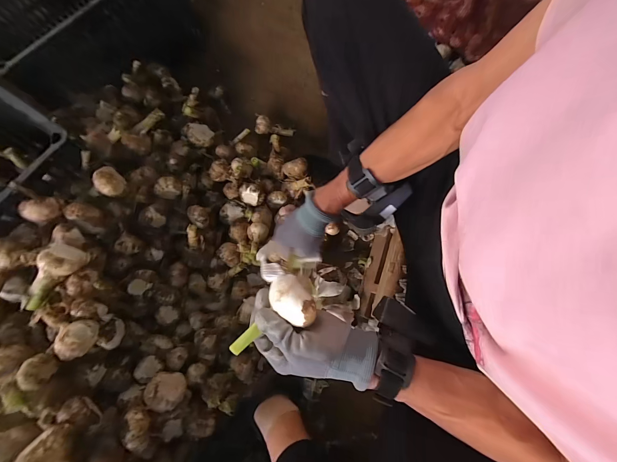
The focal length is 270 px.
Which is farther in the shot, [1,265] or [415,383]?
[1,265]

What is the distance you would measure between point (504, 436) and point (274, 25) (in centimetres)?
102.4

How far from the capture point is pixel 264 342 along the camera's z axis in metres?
0.291

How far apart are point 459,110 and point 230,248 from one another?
1.562 feet

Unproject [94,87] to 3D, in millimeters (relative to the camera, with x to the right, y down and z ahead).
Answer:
(-504, -338, 632)

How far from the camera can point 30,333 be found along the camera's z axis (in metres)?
0.447

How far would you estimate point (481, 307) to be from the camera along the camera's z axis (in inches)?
8.99

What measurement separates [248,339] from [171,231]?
0.397m

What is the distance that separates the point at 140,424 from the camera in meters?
0.425

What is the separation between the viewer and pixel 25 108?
47.8 centimetres

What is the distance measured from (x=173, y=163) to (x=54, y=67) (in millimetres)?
323

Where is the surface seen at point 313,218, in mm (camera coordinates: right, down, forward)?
(7, -18, 381)

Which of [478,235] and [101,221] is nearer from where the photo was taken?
[478,235]

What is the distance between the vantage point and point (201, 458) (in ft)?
1.647

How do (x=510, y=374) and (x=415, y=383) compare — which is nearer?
(x=510, y=374)

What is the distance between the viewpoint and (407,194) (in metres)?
0.362

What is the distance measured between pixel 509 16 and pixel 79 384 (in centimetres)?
114.0

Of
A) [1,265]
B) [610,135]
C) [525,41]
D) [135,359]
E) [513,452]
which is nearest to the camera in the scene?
[610,135]

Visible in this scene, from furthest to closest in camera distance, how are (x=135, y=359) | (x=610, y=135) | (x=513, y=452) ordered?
(x=135, y=359)
(x=513, y=452)
(x=610, y=135)

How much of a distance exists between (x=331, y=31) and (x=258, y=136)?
14.84 inches

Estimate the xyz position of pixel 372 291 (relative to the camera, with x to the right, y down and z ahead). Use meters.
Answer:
(0.139, 0.130, 0.579)

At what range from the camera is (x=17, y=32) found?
0.676 m

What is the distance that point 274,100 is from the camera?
742 millimetres
